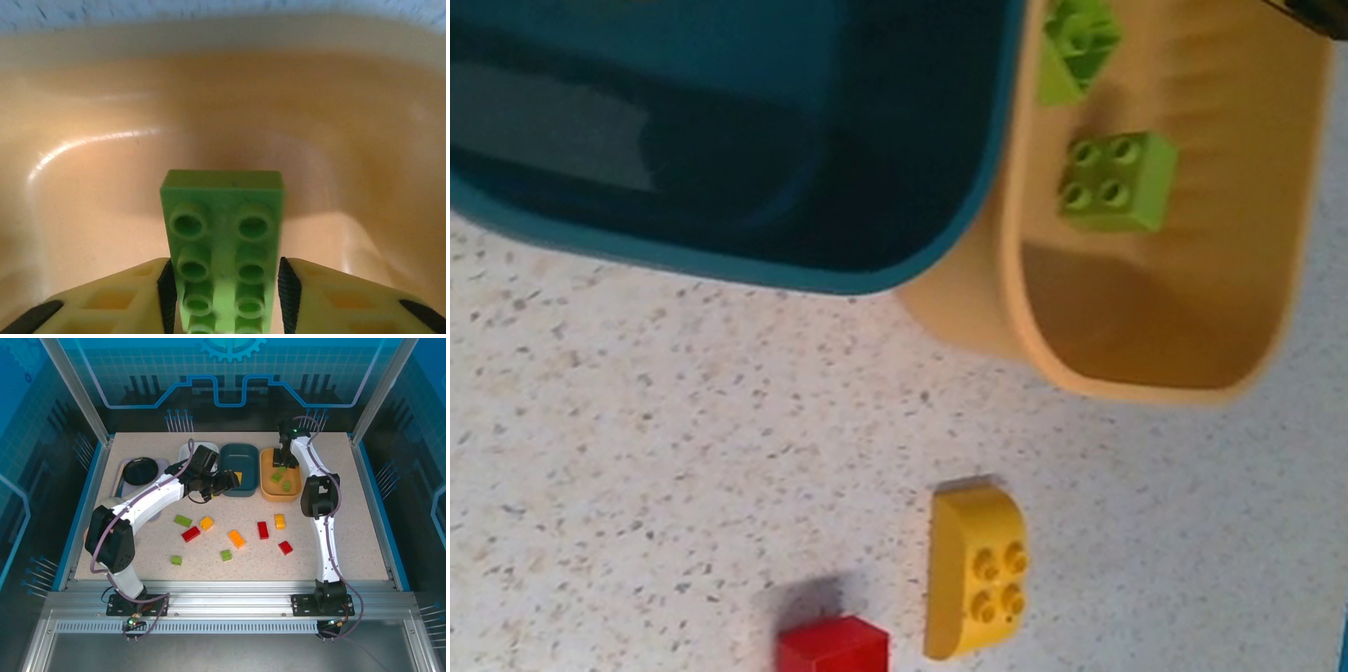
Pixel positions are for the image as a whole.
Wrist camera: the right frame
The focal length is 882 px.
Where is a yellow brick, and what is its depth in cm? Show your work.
Position in the image: (978, 571)
Edges: (975, 649), (980, 478)
Size in pixels = √((980 - 975)² + (649 - 478)²) = 171 px
Actual size ≈ 6.3 cm
Depth = focal length · actual size / size in pixels = 882 · 6.3 / 171 = 32.5 cm
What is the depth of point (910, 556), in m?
0.32
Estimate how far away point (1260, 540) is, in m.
0.47
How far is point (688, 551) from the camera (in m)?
0.27
